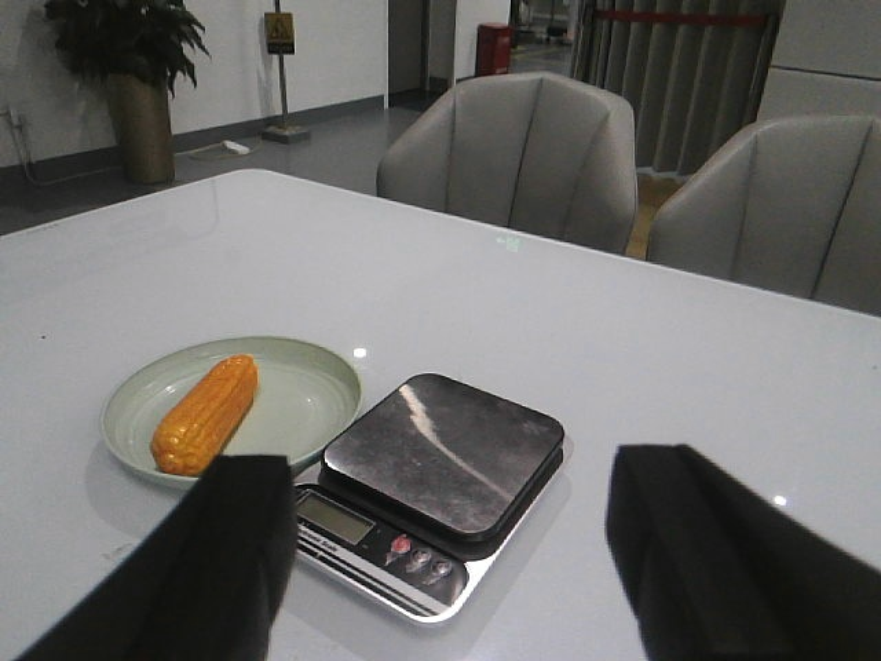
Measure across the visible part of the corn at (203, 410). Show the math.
True span ≈ 4.5 cm
Opposite edges: (186, 394), (231, 435)
Span in pixels = √((231 - 186)² + (435 - 394)²) = 61 px
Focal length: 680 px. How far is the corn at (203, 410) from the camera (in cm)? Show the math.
Depth = focal length × true span / span in pixels = 680 × 4.5 / 61 = 50.2 cm
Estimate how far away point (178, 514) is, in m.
0.094
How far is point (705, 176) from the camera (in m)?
1.068
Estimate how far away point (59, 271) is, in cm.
80.1
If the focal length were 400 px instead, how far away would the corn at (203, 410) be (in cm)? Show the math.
Depth = focal length × true span / span in pixels = 400 × 4.5 / 61 = 29.5 cm
